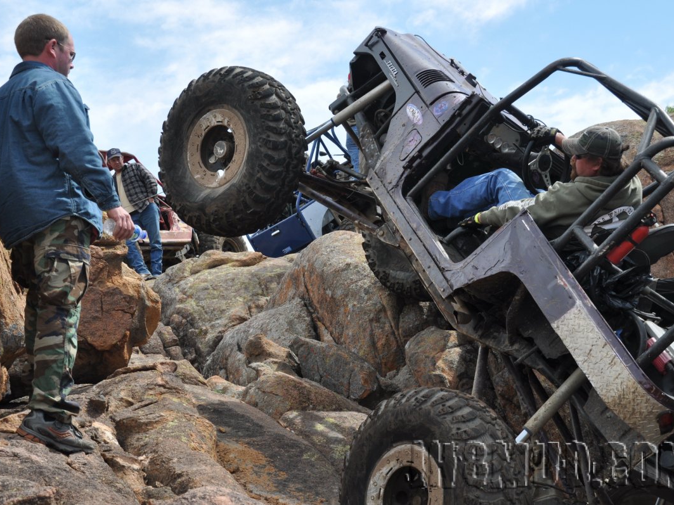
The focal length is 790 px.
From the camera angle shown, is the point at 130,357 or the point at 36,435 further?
the point at 130,357

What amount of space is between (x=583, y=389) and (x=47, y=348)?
7.51ft

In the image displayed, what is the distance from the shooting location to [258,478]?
4041 mm

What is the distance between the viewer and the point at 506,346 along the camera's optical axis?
389 cm

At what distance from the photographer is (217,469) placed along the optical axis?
3.74 metres

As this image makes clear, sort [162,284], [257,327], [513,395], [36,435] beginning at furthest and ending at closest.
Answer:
[162,284] > [257,327] > [513,395] > [36,435]

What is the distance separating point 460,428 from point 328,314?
4.24 m

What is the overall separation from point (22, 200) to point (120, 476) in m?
1.24

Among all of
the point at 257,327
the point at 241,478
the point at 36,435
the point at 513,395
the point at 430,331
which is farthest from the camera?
the point at 257,327

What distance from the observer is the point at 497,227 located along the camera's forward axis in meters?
4.15

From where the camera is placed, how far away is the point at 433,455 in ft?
10.5

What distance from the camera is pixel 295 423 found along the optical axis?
16.8 feet

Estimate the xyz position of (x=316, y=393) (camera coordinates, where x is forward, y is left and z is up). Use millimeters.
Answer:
(5532, 146, -982)

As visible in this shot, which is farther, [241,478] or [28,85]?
[241,478]

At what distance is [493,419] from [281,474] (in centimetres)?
137

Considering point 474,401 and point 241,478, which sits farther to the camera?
point 241,478

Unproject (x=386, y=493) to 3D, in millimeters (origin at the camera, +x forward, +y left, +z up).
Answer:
(3333, -208, -1016)

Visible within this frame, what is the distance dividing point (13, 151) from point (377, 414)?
1.90 m

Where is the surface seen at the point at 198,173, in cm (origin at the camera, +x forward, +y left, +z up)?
(536, 93, 53)

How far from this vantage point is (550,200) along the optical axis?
3622mm

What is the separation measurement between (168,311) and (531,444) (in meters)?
6.76

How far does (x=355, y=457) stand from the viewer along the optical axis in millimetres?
3488

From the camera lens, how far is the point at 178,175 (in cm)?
543
